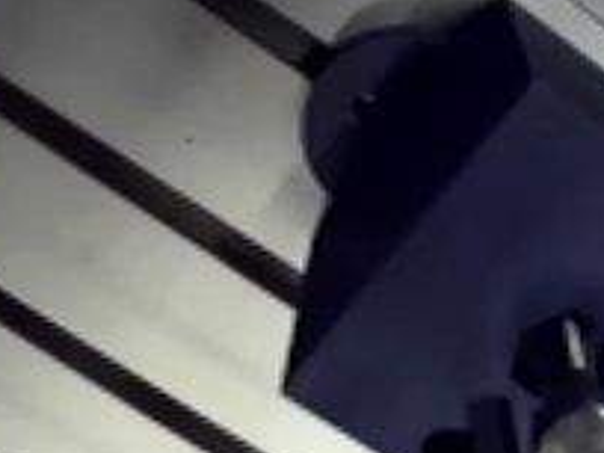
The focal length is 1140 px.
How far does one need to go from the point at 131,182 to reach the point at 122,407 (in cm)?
6.2

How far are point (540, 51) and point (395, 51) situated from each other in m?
0.045

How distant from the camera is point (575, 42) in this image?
0.811ft

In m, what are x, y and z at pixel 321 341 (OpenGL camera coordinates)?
(0.003, -0.021, -0.204)

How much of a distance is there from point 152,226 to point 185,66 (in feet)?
0.135

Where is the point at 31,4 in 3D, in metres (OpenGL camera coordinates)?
(-0.063, 0.052, -0.255)

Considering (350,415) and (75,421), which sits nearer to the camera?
(350,415)

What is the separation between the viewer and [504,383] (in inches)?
7.96

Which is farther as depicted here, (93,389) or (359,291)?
(93,389)

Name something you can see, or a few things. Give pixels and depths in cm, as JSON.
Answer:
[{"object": "blue block", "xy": [564, 235], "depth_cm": 19.0}]

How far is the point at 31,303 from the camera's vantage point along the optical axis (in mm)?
286

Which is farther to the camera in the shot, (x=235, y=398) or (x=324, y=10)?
(x=235, y=398)

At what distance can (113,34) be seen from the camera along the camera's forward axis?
257 mm

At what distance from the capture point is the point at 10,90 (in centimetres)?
27.1

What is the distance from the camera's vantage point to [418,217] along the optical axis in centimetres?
19.2

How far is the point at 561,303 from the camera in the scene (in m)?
0.195

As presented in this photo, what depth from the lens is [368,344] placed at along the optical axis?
7.93 inches

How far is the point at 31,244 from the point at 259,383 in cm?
6.8
